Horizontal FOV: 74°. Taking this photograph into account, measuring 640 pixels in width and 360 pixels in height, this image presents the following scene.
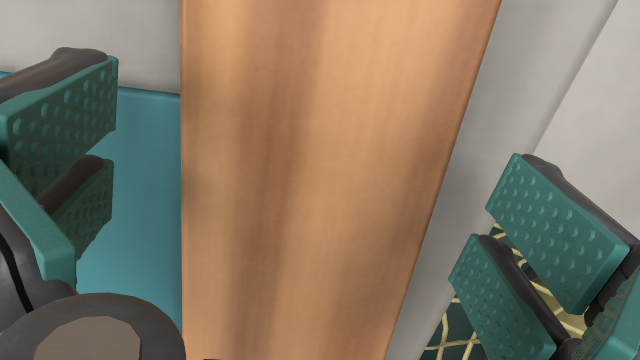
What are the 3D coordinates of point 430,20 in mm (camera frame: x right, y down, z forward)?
(31, -45, 121)

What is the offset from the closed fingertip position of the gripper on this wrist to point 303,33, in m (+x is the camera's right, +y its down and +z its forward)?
(-0.001, -0.043, -0.008)

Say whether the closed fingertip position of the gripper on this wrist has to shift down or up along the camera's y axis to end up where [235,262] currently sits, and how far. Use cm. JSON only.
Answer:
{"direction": "down", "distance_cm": 3.0}

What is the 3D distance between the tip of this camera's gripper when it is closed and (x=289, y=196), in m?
0.019

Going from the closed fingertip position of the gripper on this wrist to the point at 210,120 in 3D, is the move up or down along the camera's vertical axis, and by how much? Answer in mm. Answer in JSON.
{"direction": "up", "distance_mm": 20}

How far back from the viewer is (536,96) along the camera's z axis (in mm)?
154

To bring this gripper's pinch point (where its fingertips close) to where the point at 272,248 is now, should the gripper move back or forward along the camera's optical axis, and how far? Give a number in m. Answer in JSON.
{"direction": "forward", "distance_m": 0.028}

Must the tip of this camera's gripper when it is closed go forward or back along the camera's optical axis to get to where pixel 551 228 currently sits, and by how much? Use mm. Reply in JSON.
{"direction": "back", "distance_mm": 23}

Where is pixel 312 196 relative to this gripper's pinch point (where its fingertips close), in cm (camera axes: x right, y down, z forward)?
(0.1, 0.4, 1.8)

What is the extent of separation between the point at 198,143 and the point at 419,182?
0.075 m

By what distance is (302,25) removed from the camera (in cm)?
12.0

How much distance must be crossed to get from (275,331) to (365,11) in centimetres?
12.9

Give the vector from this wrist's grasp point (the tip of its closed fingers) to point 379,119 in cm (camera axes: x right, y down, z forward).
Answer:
(2.2, -2.1, 0.5)

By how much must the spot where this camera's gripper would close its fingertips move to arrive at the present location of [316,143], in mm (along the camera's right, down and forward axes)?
(2, -13, 8)

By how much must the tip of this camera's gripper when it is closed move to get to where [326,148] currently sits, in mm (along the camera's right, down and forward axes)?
(5, -12, 9)

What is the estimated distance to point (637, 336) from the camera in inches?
2.40

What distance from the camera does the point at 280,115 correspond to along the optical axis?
0.434 ft

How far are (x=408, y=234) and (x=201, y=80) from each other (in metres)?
0.090

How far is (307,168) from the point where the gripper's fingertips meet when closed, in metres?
0.014

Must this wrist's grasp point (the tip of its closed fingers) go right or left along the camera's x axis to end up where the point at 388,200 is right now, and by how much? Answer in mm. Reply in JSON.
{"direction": "right", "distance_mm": 27}
